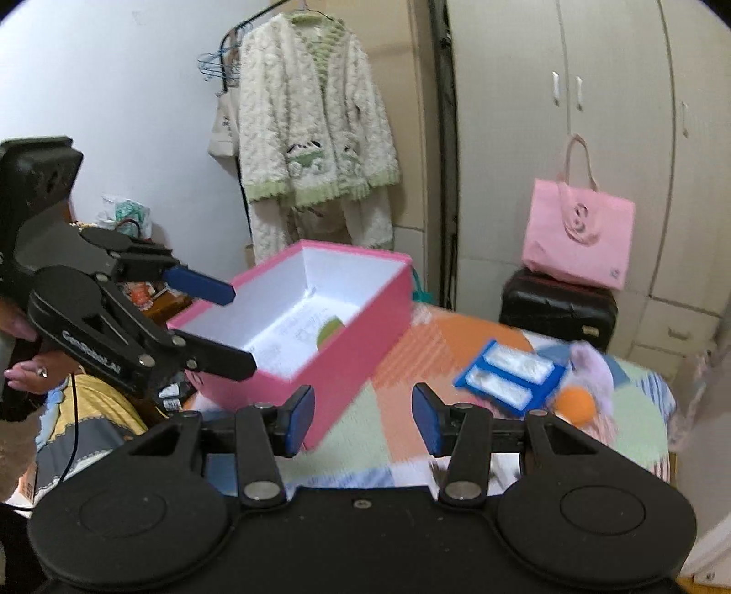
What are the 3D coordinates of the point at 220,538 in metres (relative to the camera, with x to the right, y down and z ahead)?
(-0.023, 0.036, 0.043)

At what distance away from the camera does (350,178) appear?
3.486 ft

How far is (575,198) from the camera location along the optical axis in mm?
784

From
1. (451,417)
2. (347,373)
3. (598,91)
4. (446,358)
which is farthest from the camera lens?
(598,91)

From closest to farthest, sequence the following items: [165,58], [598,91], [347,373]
[347,373], [598,91], [165,58]

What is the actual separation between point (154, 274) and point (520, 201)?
3.383 feet

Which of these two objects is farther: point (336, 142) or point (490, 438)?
point (336, 142)

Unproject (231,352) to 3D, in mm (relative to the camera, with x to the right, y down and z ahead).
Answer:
(-69, 19, 172)

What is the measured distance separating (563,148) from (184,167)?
4.708ft

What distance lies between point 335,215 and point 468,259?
2.056ft

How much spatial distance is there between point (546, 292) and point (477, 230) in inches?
13.17

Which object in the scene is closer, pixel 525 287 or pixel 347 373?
pixel 347 373

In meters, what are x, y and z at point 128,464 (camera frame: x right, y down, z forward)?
(-0.051, 0.032, 0.056)

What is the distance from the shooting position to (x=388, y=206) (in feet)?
4.30

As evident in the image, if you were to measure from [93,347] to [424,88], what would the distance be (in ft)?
4.26

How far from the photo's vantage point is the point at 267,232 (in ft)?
3.31

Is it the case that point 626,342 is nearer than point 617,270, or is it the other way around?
point 617,270

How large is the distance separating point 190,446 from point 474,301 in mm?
1230

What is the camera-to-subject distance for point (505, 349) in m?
0.40

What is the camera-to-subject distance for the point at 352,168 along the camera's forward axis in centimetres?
106.7

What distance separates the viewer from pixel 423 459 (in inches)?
12.83

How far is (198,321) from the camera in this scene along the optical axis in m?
0.41

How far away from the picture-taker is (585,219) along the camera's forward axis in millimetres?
772
